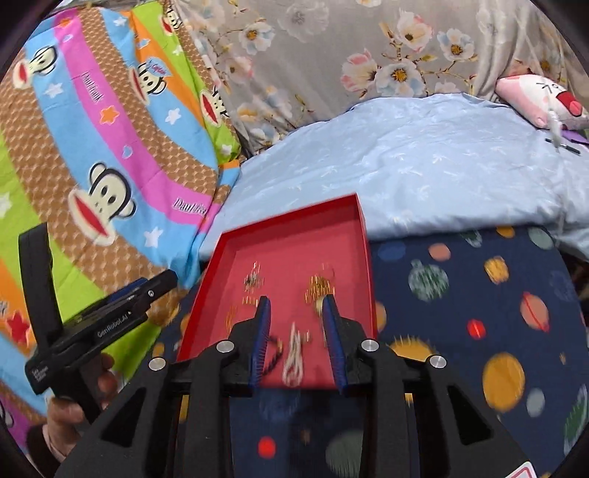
distance camera to the planet-print cloth seen at <478, 313> = 18.1 centimetres.
closer: the surface at <175, 333> or the surface at <348, 251> = The surface at <348, 251>.
spatial distance the planet-print cloth seen at <478, 313> to the surface at <348, 251> = 19.1 centimetres.
the surface at <447, 159> → the surface at <277, 367> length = 49.4 centimetres.
distance between the surface at <152, 243> and the surface at <296, 309> = 43.2 centimetres.
the surface at <296, 309> depth estimate = 28.2 centimetres.
the surface at <152, 243> camera distance = 49.7 centimetres.
farther one between the surface at <447, 159> and the surface at <277, 367> = The surface at <447, 159>.
